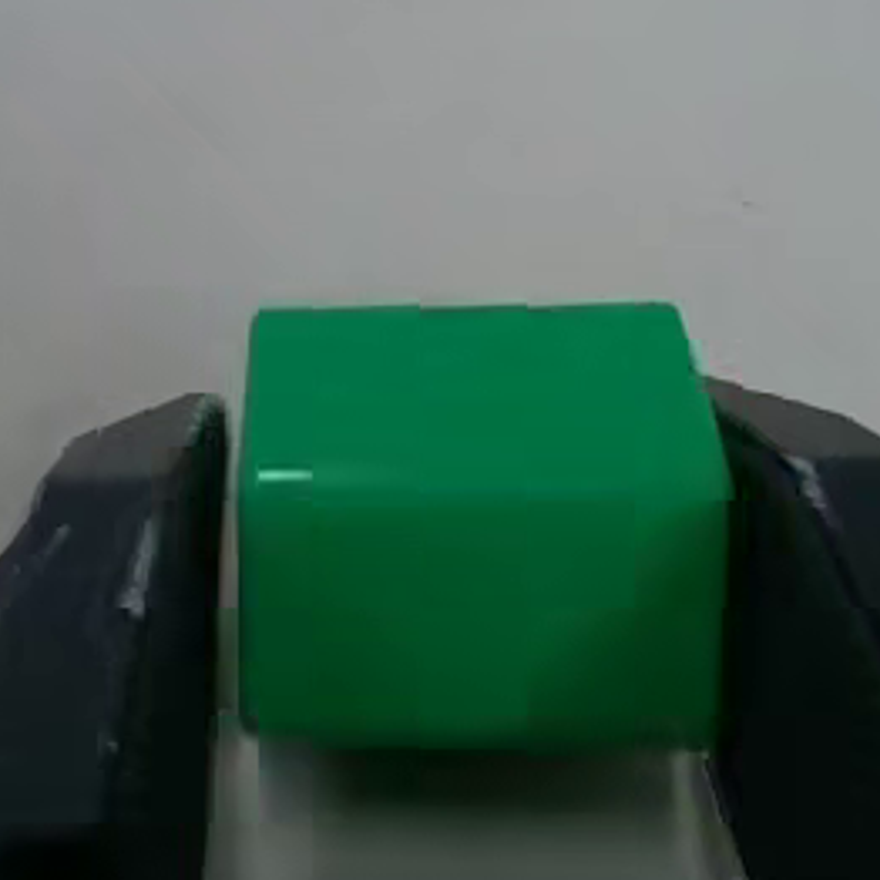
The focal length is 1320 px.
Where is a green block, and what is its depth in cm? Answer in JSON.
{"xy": [481, 539], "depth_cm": 7.9}
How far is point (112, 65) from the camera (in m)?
0.16
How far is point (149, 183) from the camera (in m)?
0.14
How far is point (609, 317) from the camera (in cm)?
9.0
